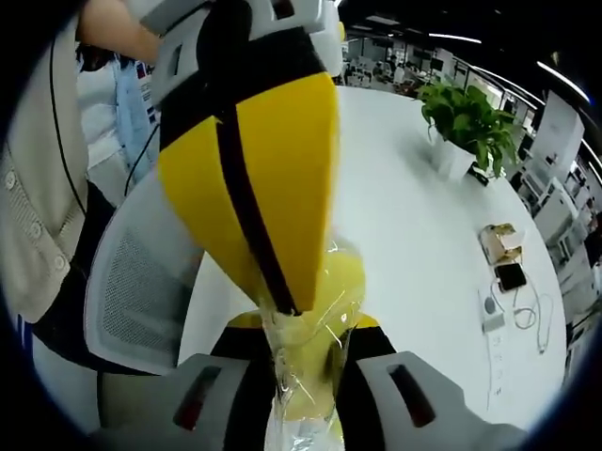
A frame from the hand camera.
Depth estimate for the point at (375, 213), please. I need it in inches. 16.6 inches, roughly.
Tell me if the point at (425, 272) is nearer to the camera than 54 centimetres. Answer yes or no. Yes.
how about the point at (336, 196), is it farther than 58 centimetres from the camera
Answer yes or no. No.
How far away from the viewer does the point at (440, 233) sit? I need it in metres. Maybe 0.381 metres.
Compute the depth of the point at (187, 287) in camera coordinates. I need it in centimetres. Approximately 33.0 centimetres.
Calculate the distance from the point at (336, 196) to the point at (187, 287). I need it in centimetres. 38.2 centimetres or so.
